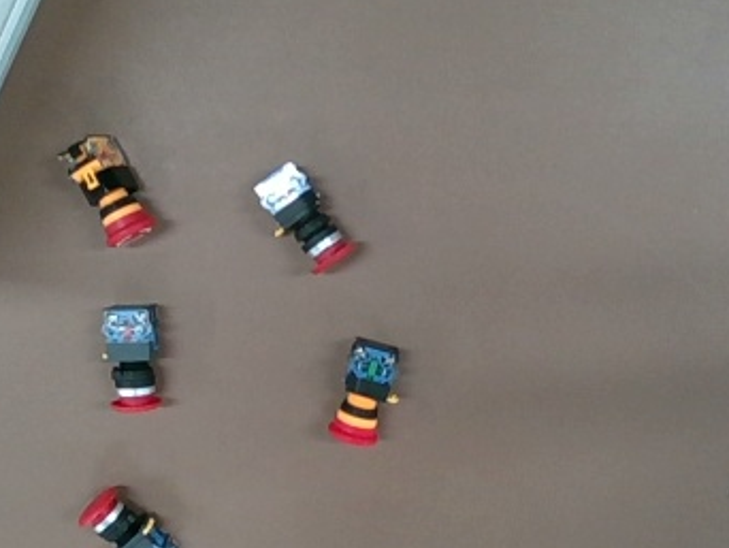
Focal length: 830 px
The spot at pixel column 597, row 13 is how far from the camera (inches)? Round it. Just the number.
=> 24
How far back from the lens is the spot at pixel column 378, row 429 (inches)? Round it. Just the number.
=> 25
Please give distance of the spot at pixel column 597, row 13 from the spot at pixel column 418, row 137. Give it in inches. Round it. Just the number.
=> 6
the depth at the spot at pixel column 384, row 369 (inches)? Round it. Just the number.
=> 24
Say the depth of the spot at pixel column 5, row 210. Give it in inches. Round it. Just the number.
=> 24
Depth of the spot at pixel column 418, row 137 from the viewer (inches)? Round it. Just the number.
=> 24
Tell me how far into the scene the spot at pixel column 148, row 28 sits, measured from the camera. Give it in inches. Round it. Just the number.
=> 23
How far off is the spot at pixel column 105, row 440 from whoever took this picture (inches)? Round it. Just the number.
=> 25
